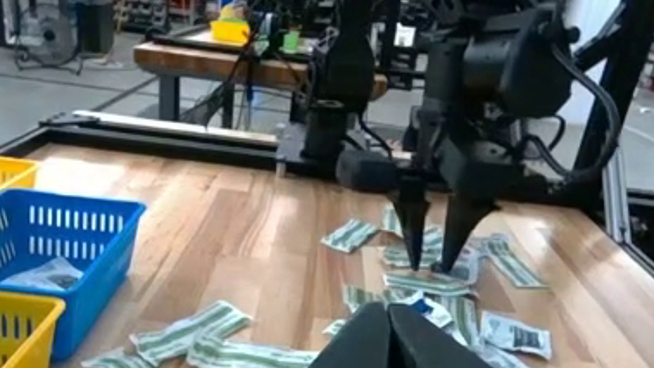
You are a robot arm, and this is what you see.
Would the gripper's fingertips need to travel 1000 mm or less in a straight line to reach the blue bin at 30,227? Answer yes or no. yes
The pale green-and-white strip packet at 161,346 is the target. Which way does the blue bin at 30,227 have to move in the image to reach it, right or left? right
Up or down: where is the blue bin at 30,227 in the image relative to the pale green-and-white strip packet? up
